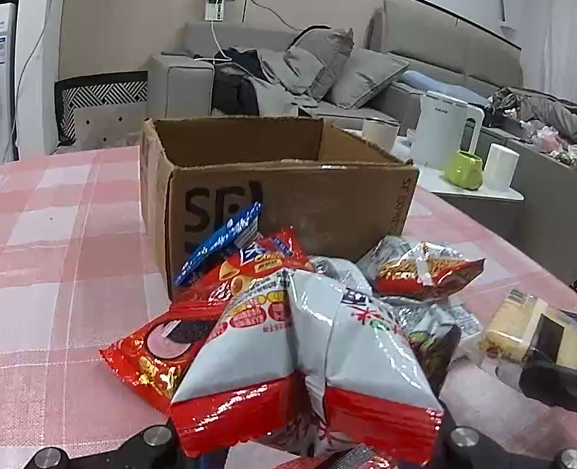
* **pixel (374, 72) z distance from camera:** 2.59 metres
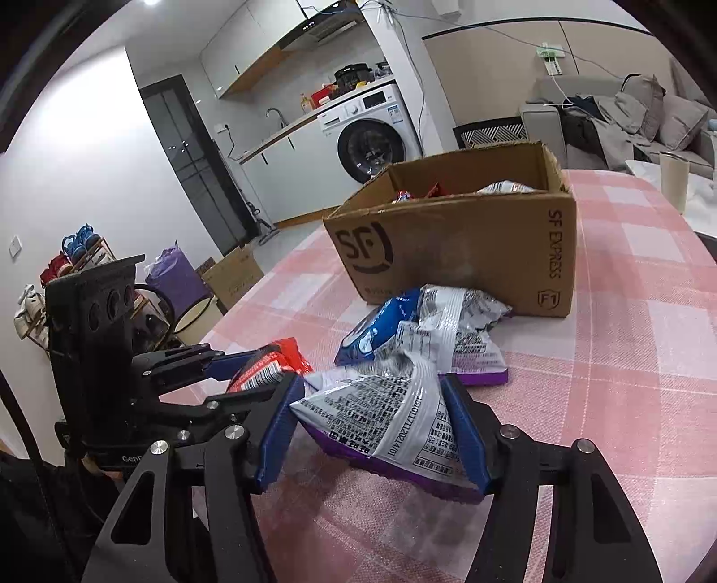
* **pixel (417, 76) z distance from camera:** 1.56 metres
